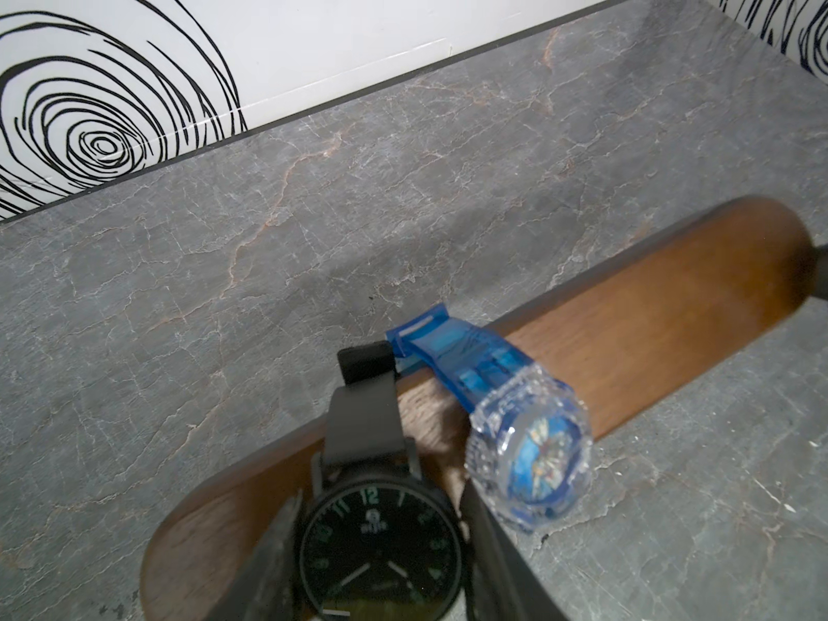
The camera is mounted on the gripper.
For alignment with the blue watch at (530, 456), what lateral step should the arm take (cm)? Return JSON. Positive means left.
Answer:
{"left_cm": -4.0}
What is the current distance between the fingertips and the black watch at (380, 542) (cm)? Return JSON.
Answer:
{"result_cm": 1.6}
